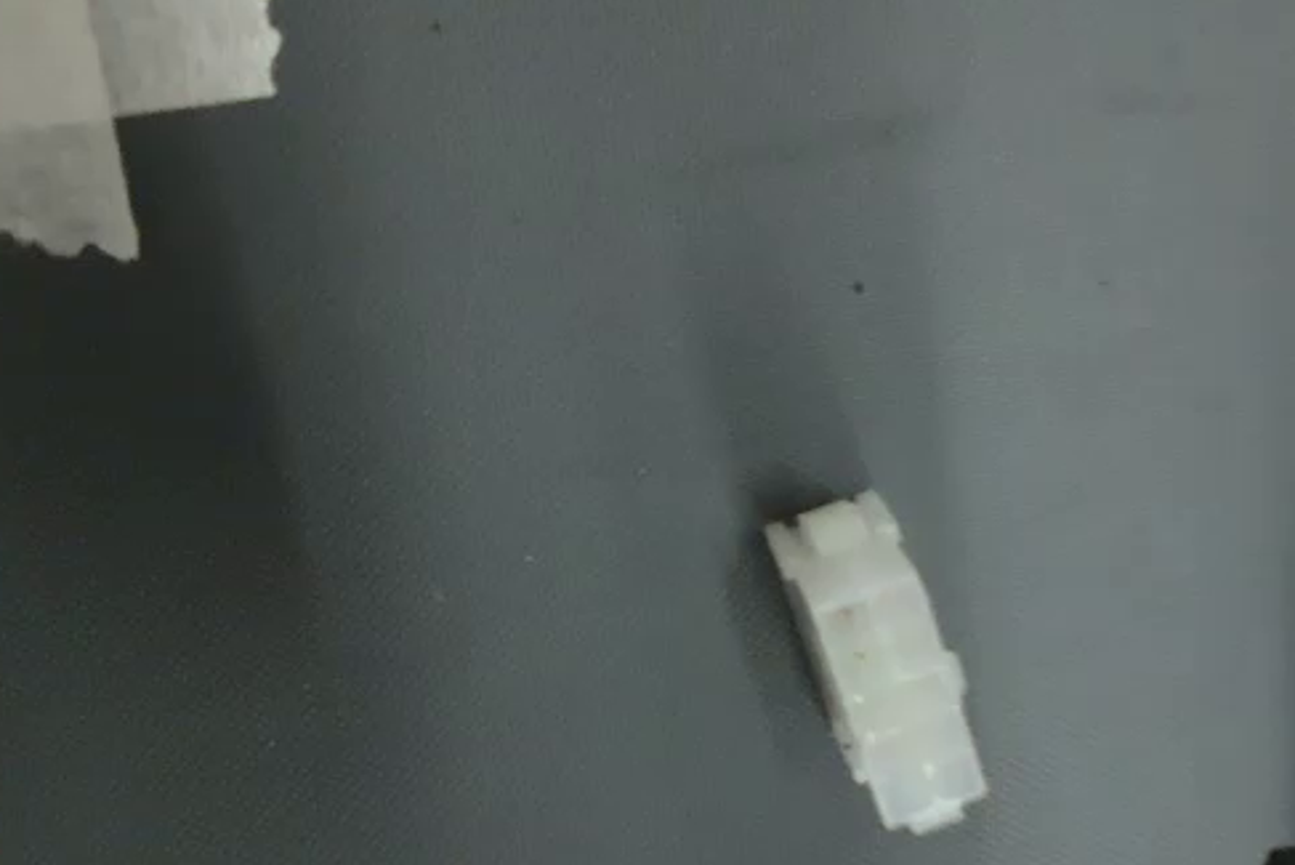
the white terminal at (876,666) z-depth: 5 inches.
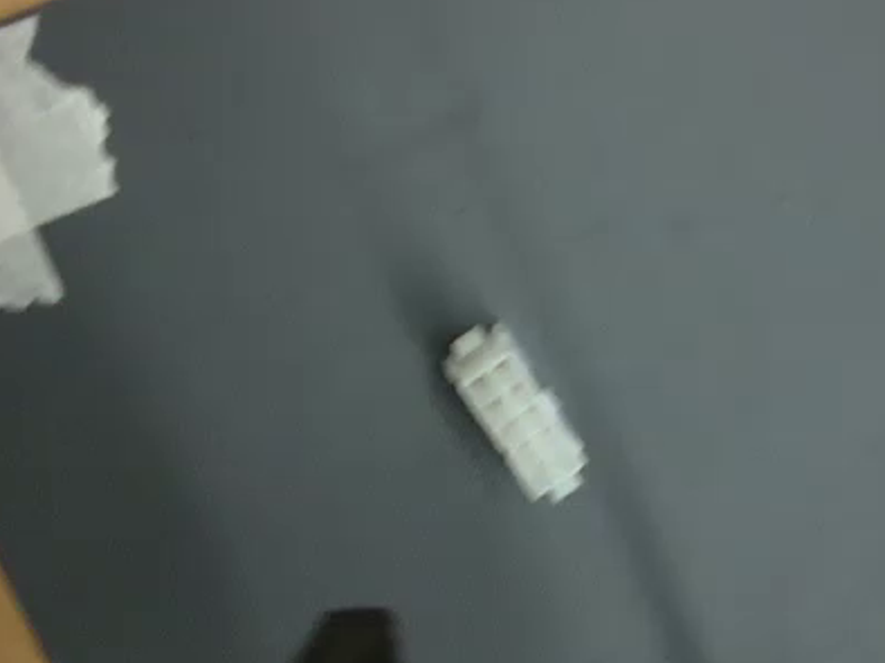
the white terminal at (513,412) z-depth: 8 inches.
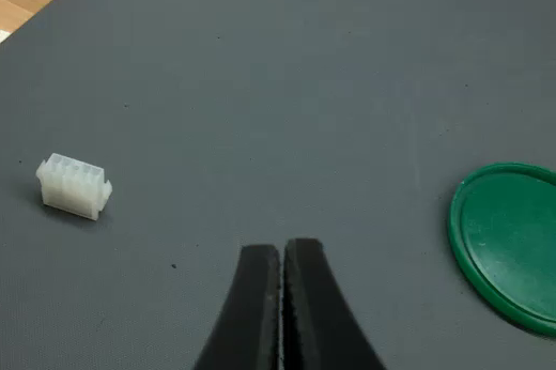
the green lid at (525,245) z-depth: 12 inches.
